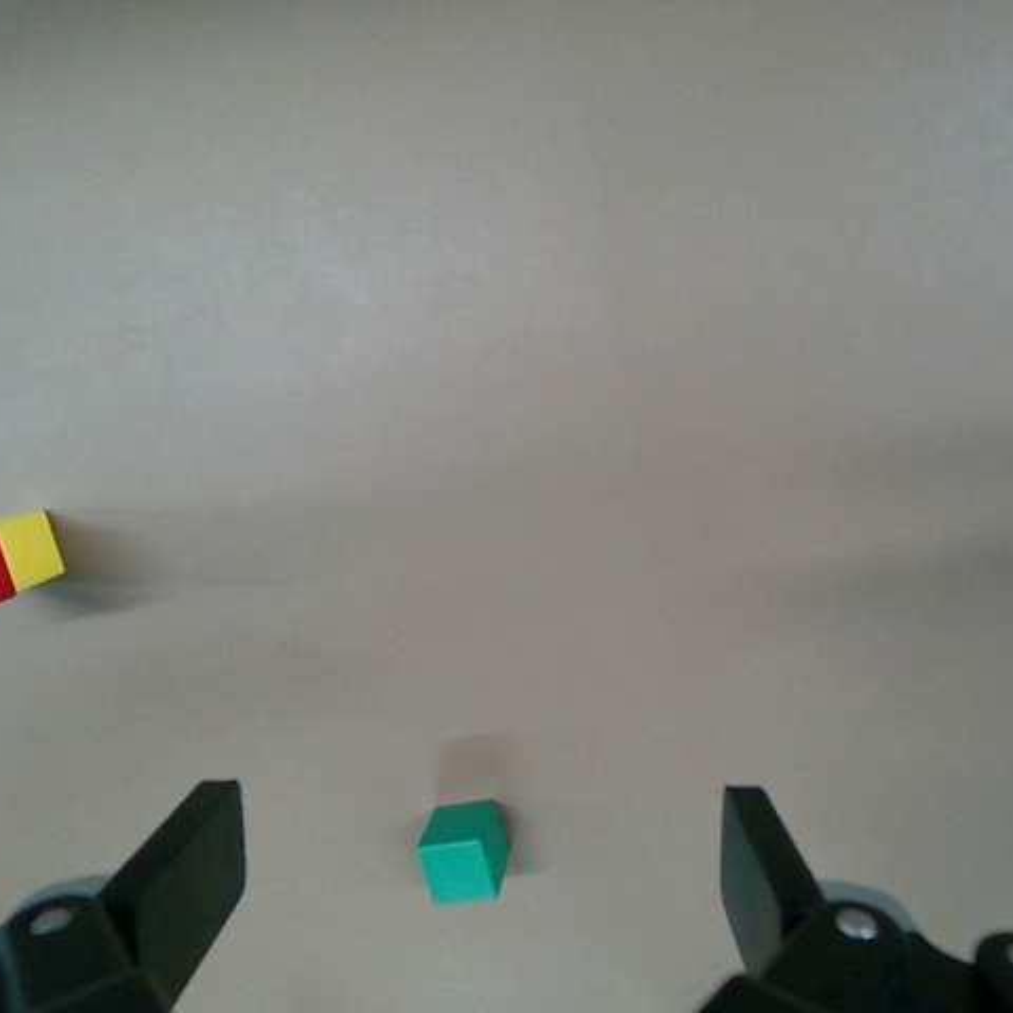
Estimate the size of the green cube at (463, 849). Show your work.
Actual size ≈ 6.8 cm
Edge pixels: (457, 804), (472, 902)
Size in the image = √((472 − 457)² + (902 − 804)²) = 99 px
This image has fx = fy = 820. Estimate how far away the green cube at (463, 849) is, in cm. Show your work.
Depth = focal length × actual size ÷ size in the image = 820 × 6.8 ÷ 99 = 56.3 cm
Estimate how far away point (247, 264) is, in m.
0.536
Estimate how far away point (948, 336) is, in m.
0.490
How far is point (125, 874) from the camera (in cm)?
11.8
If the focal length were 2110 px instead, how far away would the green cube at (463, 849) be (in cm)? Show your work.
Depth = focal length × actual size ÷ size in the image = 2110 × 6.8 ÷ 99 = 144.9 cm
